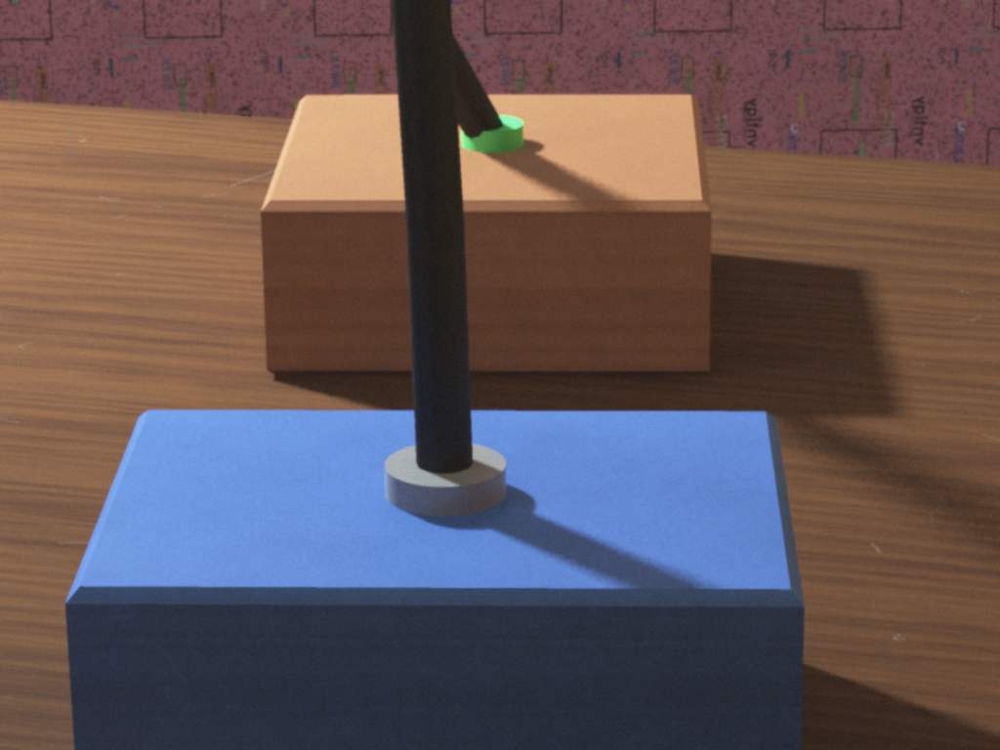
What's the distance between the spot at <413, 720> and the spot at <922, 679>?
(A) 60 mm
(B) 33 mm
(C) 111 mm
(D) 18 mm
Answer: C
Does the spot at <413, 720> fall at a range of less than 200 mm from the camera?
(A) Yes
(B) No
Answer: B
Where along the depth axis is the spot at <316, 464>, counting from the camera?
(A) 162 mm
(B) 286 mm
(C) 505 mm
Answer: C
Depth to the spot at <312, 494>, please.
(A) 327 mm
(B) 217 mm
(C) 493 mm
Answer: C
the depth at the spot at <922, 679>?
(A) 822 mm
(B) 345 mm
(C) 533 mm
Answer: C
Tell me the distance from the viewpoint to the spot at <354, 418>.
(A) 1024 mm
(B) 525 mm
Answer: B
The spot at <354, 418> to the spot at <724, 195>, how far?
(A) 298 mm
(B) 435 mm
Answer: A
